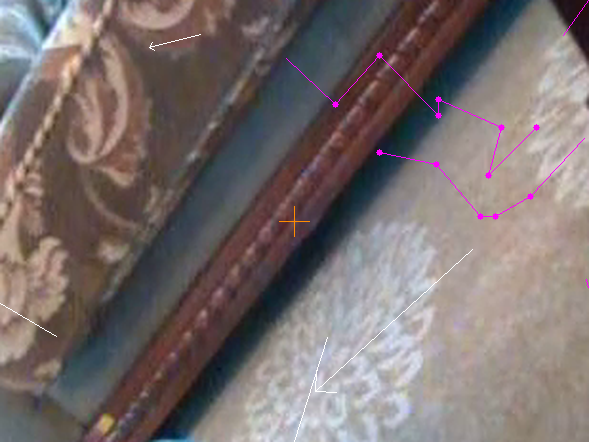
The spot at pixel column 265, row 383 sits 103.4 cm from the camera.
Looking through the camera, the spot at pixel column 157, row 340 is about 105.2 cm away.
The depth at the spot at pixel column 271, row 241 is 97.8 cm.
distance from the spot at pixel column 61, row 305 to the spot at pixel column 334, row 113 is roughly 43.4 cm
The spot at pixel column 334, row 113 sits 91.1 cm from the camera.
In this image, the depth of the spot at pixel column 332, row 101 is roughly 90.9 cm.
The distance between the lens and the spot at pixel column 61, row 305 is 93.0 cm.
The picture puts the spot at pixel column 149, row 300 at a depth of 102.5 cm.
